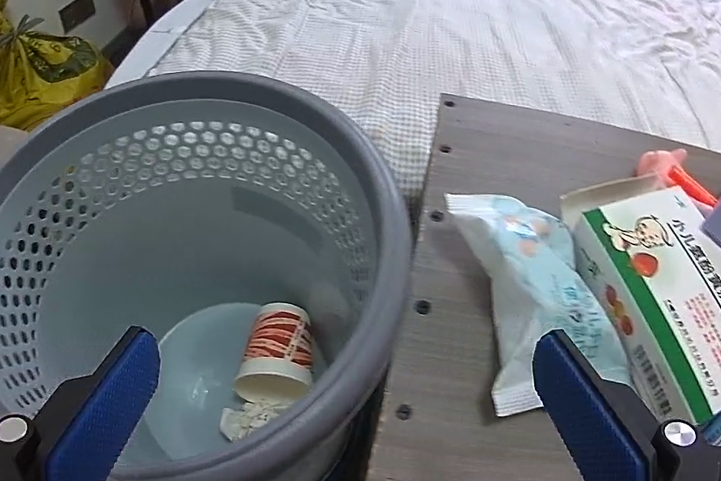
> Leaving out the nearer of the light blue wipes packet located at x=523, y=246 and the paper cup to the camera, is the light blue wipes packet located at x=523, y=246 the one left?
No.
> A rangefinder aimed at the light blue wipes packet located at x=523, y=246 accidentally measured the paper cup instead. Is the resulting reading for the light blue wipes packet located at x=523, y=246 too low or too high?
Too high.
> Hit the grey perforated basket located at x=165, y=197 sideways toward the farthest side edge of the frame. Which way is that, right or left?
Right.
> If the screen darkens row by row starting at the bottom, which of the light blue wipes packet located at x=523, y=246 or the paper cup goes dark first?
The paper cup.
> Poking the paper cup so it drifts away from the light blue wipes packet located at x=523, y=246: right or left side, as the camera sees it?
Right.
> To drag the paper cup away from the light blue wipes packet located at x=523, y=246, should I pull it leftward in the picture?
Yes.
